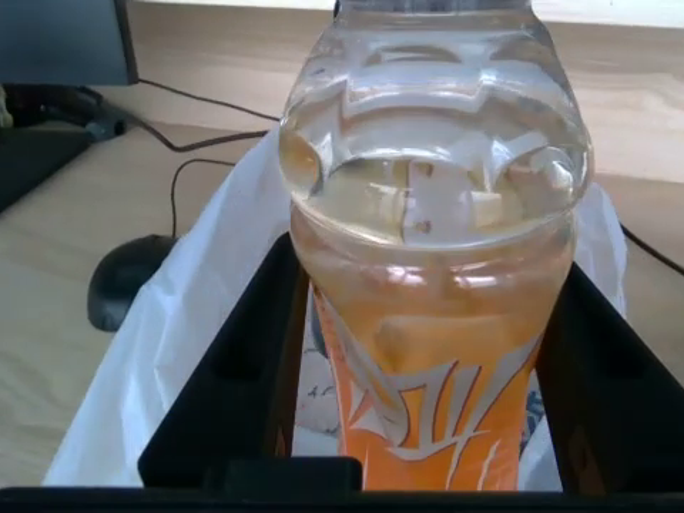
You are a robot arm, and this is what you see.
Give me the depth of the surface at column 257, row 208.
The camera is 0.234 meters from the surface at column 257, row 208.
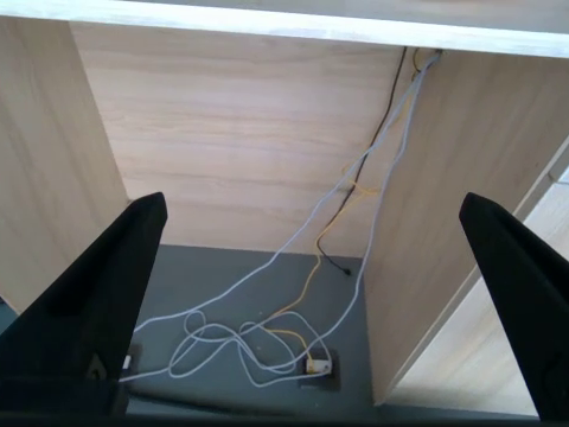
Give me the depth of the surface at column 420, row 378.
The camera is 0.812 meters from the surface at column 420, row 378.
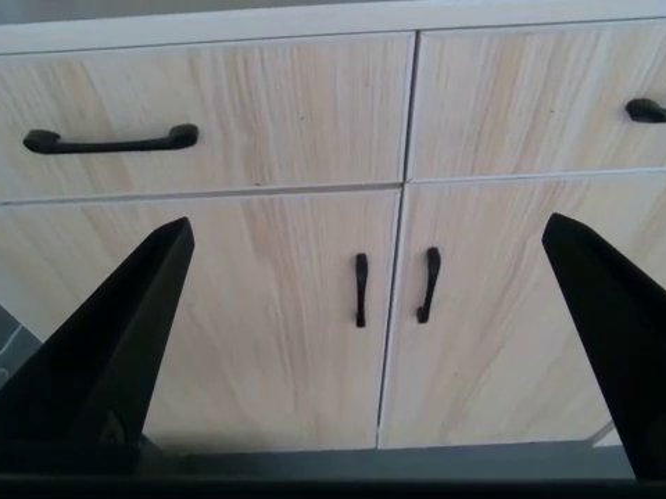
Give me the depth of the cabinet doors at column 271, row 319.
The camera is 0.513 meters from the cabinet doors at column 271, row 319.
